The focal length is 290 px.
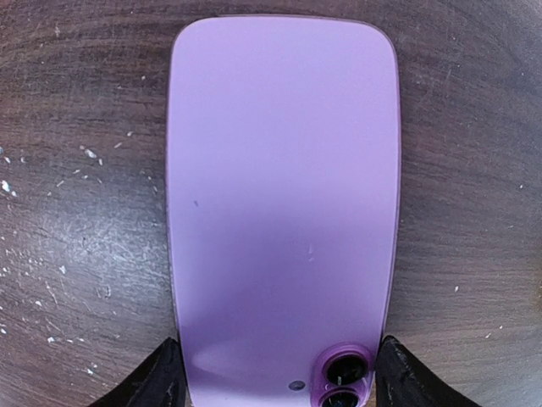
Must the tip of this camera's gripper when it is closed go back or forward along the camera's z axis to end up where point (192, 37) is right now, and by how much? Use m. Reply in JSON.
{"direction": "back", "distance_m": 0.018}

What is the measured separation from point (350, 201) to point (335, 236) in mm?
11

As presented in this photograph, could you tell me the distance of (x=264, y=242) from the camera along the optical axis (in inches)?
3.27

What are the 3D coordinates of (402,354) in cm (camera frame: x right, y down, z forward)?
(4.0, 4.8, 7.5)

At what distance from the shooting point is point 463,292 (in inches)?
4.45

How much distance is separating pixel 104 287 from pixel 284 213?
0.08 metres

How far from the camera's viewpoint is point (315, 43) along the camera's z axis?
7.5 centimetres

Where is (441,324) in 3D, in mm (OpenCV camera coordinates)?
(81, 60, 116)

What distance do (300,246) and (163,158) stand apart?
52mm

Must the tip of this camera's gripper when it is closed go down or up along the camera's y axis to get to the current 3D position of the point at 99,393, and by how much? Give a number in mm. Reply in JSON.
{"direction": "down", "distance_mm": 46}

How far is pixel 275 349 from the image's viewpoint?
88 mm

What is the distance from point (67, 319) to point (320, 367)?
10.9 cm

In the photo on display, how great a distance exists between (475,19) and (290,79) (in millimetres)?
96

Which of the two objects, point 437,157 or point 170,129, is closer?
point 170,129

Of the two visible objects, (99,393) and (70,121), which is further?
(99,393)

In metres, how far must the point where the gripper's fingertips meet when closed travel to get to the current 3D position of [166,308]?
0.05

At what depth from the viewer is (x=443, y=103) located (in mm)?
94

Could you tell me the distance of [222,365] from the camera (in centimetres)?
8.8

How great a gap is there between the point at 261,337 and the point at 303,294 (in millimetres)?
21

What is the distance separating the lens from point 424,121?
0.09m

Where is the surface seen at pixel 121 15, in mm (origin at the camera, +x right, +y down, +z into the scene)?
(-54, -65, 76)

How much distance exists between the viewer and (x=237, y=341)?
0.286ft

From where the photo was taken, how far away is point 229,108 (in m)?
0.08

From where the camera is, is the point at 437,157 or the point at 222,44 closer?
the point at 222,44

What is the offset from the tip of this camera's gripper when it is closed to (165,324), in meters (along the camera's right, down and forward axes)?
(-0.045, -0.006, 0.009)
